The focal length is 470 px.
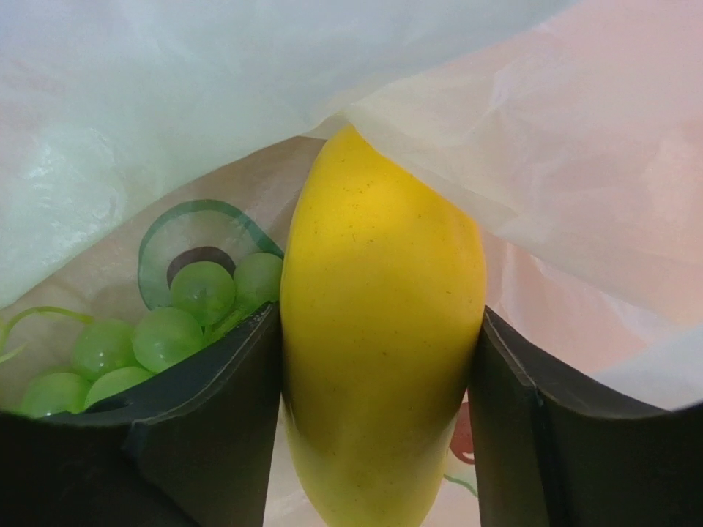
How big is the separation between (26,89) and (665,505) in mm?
165

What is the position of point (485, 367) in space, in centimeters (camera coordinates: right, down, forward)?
(3.1, 2.4, 10.8)

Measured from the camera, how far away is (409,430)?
121 millimetres

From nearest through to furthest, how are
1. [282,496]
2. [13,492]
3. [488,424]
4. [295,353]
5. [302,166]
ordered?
[13,492] < [488,424] < [295,353] < [302,166] < [282,496]

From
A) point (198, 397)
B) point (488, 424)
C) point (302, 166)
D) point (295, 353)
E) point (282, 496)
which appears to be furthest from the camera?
point (282, 496)

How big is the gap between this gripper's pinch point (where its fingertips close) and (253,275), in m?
0.039

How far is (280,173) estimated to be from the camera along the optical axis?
0.150m

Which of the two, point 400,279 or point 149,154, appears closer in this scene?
point 400,279

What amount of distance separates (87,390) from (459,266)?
120 millimetres

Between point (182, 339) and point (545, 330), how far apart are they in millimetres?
135

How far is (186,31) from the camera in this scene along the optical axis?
0.434ft

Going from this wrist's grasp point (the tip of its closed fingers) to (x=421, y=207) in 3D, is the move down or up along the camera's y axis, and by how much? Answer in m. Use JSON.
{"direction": "up", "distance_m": 0.030}

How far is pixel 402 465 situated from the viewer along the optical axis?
125mm

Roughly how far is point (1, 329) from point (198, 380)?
9.9 centimetres

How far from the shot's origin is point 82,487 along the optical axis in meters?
0.053

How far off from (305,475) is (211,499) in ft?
0.202

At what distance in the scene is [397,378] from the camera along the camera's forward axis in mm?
115

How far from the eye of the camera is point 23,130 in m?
0.135

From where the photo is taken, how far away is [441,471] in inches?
5.46

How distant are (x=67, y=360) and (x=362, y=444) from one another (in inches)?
3.96

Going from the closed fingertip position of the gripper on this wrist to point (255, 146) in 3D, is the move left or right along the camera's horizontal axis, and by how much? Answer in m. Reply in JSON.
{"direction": "left", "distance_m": 0.035}

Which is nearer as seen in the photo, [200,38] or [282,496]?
[200,38]

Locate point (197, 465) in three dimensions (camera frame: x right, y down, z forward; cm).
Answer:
(-2.5, 3.2, 7.6)

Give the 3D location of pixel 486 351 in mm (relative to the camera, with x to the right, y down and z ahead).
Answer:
(32, 21, 109)

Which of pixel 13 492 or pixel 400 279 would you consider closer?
pixel 13 492

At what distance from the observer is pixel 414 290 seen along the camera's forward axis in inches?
4.40

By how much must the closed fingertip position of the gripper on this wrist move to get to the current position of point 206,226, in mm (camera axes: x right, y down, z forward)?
(-51, -28, 1)
